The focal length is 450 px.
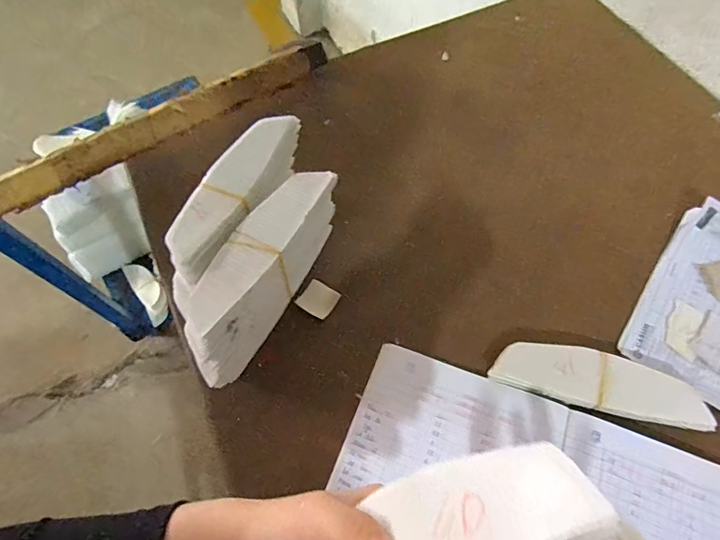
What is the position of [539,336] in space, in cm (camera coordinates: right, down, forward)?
(17.5, 6.4, 43.0)

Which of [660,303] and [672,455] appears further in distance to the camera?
[660,303]

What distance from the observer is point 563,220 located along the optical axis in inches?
19.32

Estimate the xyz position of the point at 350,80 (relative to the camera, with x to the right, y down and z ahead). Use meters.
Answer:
(-0.012, -0.248, 0.586)

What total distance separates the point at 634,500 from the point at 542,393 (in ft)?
0.337

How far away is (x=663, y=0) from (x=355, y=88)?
1.407 feet

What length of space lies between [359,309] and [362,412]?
0.329ft

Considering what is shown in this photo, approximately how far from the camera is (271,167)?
1.416 feet

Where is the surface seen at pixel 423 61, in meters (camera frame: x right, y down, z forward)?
(0.086, -0.284, 0.609)

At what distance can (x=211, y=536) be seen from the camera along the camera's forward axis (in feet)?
0.838

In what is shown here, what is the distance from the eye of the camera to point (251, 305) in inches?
15.13

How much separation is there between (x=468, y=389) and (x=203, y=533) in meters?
0.238

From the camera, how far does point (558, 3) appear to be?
651mm

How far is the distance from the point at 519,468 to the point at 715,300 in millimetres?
403

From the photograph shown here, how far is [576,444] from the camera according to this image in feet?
1.226

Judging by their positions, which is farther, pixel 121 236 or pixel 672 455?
pixel 121 236

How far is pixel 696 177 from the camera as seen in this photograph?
51.2 centimetres

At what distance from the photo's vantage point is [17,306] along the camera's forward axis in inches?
47.77

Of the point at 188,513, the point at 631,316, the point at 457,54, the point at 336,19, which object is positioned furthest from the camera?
the point at 336,19

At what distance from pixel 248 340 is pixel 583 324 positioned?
1.051 feet

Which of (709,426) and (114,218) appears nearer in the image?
(709,426)

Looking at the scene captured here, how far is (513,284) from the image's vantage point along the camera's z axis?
45.8 cm

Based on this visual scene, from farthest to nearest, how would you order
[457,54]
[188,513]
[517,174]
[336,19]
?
[336,19], [457,54], [517,174], [188,513]
